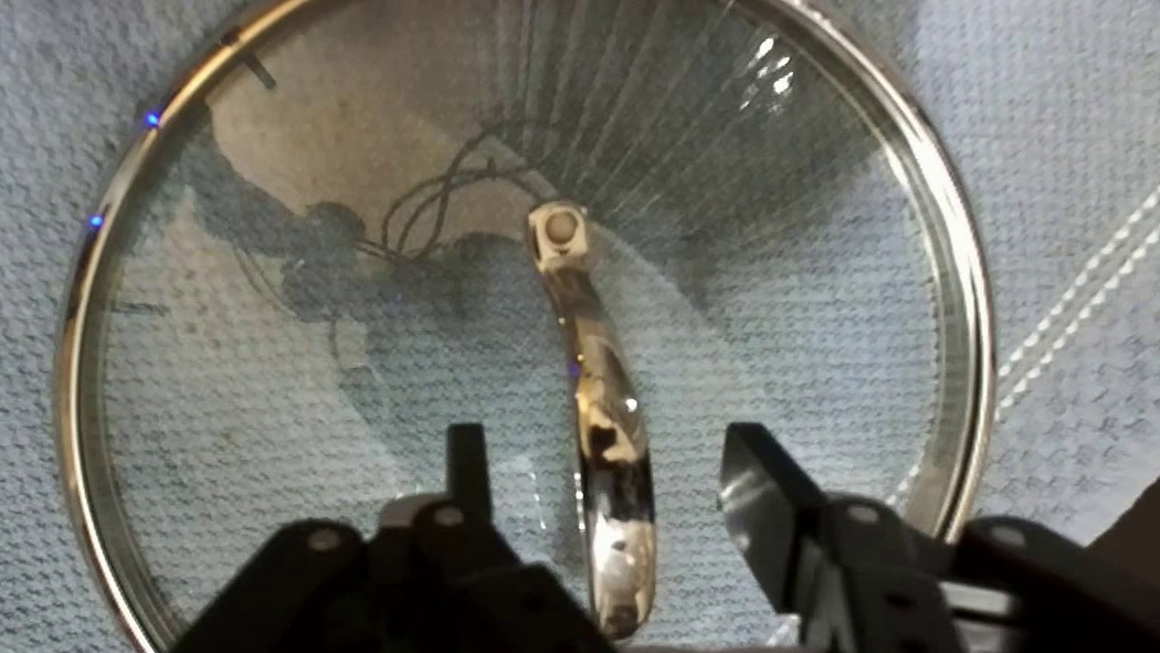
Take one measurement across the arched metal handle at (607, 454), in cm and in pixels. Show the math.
Physical span: about 9.9 cm
Edge pixels: (563, 203), (638, 629)
Span in pixels = sqrt((638 - 563)^2 + (629 - 203)^2) = 433 px
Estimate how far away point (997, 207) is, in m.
0.227
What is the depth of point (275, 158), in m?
0.203
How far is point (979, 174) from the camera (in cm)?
22.5
